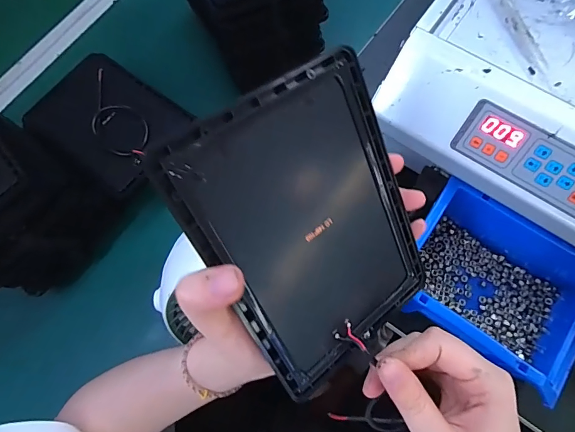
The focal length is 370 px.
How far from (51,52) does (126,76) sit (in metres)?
0.17

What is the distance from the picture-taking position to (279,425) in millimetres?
503

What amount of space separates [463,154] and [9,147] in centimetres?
40.0

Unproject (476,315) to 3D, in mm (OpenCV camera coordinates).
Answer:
(188, 98, 362)

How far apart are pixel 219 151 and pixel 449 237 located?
1.000 feet

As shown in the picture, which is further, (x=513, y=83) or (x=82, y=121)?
(x=82, y=121)

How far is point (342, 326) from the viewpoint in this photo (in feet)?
0.73

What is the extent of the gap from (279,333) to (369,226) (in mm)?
81

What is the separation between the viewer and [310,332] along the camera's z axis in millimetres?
213

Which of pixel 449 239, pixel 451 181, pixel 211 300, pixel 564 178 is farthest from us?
pixel 449 239

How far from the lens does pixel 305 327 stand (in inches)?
8.29

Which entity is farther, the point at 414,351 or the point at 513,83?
the point at 513,83

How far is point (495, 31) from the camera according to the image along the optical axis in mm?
293

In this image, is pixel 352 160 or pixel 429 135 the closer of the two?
pixel 352 160

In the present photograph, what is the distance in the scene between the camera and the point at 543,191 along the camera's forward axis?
281 millimetres

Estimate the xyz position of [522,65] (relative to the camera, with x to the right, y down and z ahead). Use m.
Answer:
(0.182, -0.116, 0.282)

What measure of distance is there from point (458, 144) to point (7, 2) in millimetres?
1242

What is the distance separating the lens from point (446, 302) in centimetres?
36.9

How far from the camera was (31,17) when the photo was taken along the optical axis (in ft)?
3.57

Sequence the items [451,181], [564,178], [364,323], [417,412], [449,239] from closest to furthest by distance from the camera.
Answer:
[417,412] < [364,323] < [564,178] < [451,181] < [449,239]

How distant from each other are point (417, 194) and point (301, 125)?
0.09 meters

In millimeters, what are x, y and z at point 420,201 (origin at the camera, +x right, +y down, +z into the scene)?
(80, -9, 219)

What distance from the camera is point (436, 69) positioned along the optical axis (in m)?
0.29
